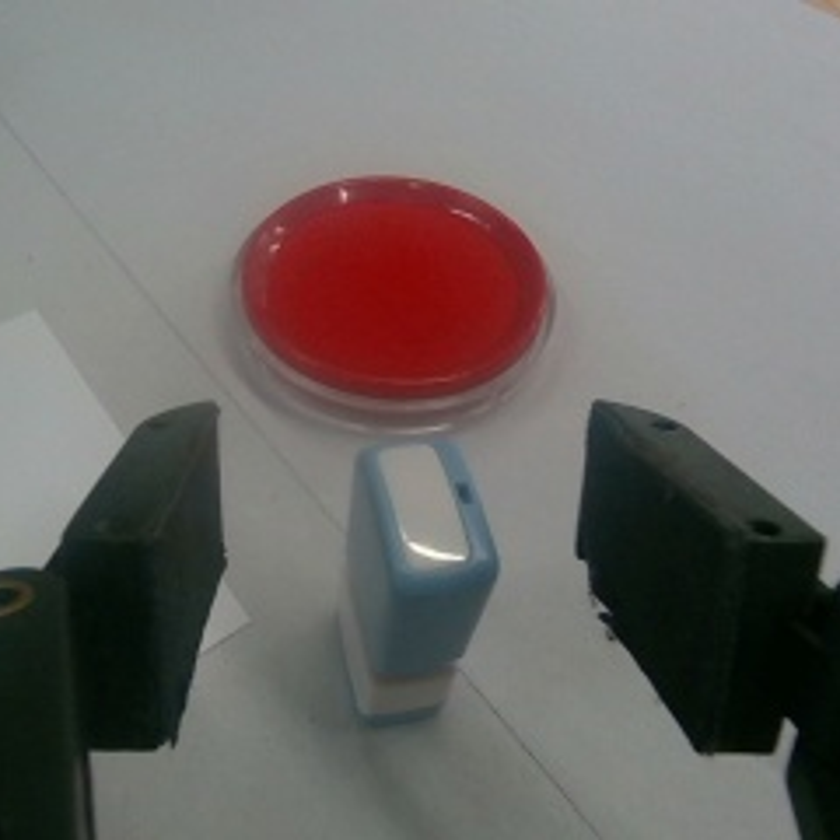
The red dish has a width of 7 cm.
From the viewpoint of this photo, the red dish is 19 cm away.
